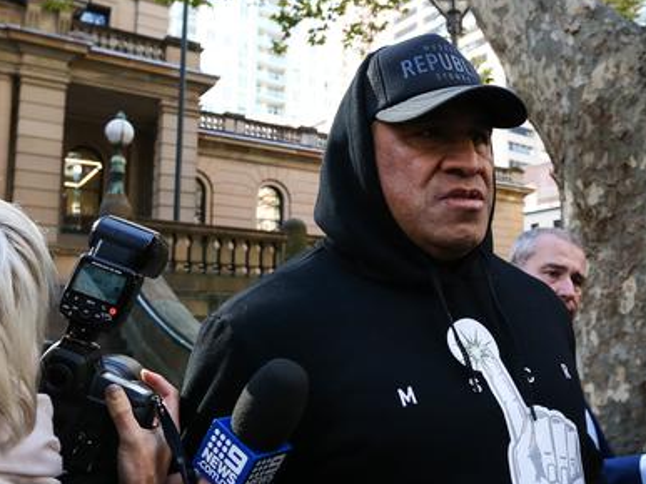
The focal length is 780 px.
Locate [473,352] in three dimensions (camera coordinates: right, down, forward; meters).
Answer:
(0.37, 0.27, 1.90)

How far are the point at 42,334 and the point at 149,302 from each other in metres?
7.22

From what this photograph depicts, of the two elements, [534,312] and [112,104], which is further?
[112,104]

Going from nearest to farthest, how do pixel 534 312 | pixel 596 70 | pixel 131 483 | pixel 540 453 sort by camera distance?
pixel 131 483 < pixel 540 453 < pixel 534 312 < pixel 596 70

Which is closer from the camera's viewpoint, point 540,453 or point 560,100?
point 540,453

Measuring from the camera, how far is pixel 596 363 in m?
3.88

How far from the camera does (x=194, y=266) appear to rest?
13888 mm

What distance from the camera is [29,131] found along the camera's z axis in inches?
831

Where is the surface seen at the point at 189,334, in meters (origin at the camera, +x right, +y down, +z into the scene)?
(-1.36, 0.95, 8.28)

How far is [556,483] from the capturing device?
1821 millimetres

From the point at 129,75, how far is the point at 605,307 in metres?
21.2

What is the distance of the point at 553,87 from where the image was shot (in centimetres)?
420

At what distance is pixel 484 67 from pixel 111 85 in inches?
479

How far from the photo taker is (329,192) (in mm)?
2093

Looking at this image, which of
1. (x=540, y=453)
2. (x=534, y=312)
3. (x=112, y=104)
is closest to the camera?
(x=540, y=453)

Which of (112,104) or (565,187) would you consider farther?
(112,104)

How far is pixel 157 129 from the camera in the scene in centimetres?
2456

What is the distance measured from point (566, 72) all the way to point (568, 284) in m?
1.23

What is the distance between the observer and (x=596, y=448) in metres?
2.25

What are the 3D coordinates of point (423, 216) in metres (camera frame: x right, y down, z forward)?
(0.25, -0.07, 1.96)

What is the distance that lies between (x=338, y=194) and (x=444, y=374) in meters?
0.56

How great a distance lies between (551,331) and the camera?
2168 millimetres

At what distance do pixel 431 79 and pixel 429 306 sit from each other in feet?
1.89
